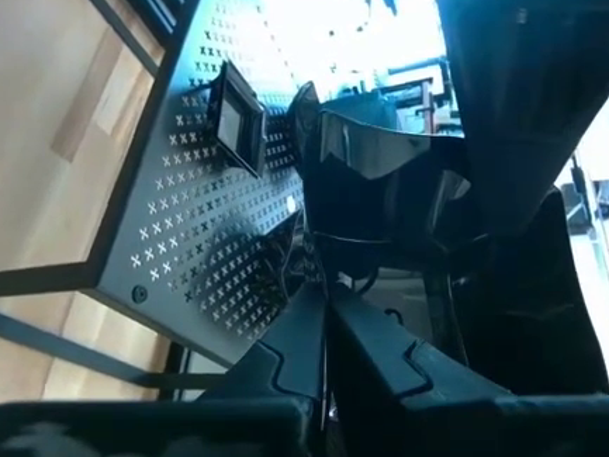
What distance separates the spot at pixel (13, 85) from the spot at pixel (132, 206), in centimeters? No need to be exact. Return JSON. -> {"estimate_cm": 20}
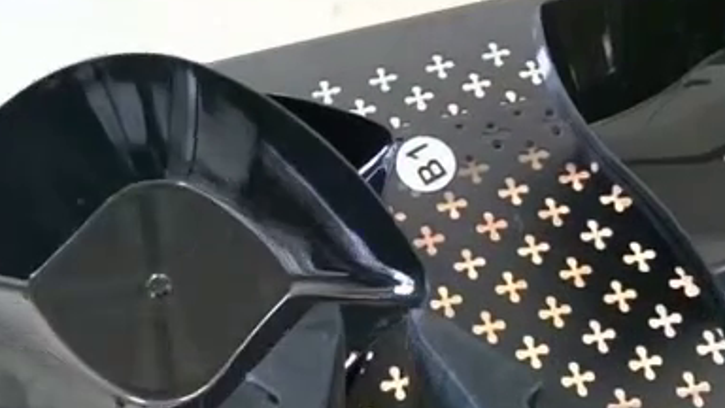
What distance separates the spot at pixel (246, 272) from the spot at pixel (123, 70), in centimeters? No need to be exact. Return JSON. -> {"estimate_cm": 5}
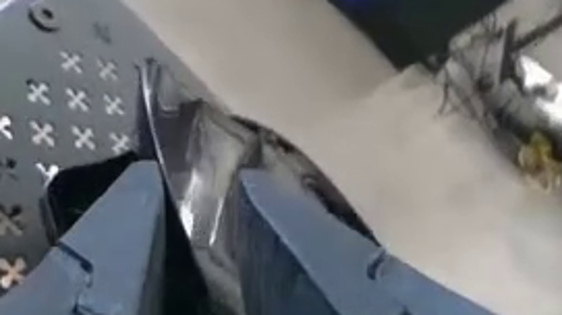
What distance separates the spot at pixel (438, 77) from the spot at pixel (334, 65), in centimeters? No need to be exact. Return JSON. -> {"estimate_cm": 71}
